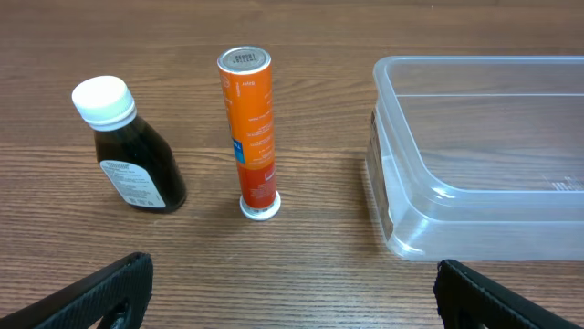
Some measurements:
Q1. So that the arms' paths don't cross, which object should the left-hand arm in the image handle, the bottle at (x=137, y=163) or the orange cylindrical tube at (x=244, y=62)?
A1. the bottle

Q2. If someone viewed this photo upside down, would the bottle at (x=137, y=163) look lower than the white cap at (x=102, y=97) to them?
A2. no

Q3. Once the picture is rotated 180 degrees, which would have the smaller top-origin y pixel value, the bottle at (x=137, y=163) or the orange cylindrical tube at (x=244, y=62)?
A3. the bottle

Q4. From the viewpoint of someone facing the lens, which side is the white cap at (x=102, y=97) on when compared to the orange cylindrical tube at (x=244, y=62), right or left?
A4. right

